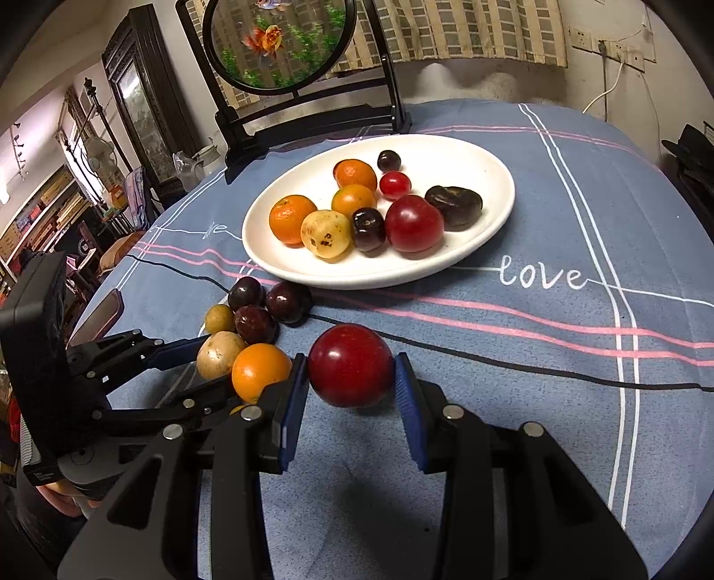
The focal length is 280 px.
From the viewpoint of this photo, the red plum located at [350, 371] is 4.1in away.
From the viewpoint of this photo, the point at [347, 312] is 7.4in away.
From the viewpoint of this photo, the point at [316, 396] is 6.1in away.
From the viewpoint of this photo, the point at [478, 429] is 2.6in away.
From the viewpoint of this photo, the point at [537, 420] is 4.1in away.
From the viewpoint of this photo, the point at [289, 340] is 7.3in away.
